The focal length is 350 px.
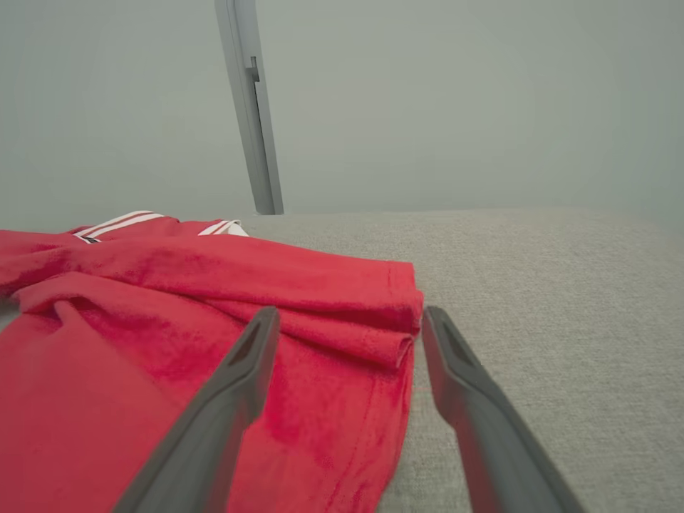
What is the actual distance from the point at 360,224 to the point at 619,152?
1.796 feet

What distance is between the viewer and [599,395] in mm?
163

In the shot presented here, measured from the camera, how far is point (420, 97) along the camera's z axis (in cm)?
58.9

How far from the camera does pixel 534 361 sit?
0.597ft

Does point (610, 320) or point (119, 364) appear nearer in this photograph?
point (119, 364)

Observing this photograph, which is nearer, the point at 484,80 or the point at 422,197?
the point at 484,80

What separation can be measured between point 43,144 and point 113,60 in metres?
0.228

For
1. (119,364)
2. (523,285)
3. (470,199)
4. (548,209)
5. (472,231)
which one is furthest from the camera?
(470,199)

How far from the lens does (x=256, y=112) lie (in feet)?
2.098

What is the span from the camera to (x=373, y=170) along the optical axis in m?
0.652

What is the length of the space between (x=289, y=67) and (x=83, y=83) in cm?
36.0

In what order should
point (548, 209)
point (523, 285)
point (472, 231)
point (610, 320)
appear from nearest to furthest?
point (610, 320) → point (523, 285) → point (472, 231) → point (548, 209)

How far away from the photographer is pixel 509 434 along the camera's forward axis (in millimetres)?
62

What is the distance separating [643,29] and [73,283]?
0.768 metres

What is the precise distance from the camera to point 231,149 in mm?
661

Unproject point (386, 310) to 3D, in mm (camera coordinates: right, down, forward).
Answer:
(23, 28, 181)

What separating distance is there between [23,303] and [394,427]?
0.783 ft

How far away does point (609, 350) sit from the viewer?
0.618 ft

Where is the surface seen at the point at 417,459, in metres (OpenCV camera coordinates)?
(0.031, 0.083, 0.138)

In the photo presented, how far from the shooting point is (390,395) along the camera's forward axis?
0.158 m

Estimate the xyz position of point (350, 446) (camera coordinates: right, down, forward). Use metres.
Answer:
(0.003, 0.077, 0.137)

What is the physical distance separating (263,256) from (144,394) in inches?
4.10

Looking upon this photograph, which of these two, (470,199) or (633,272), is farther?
(470,199)
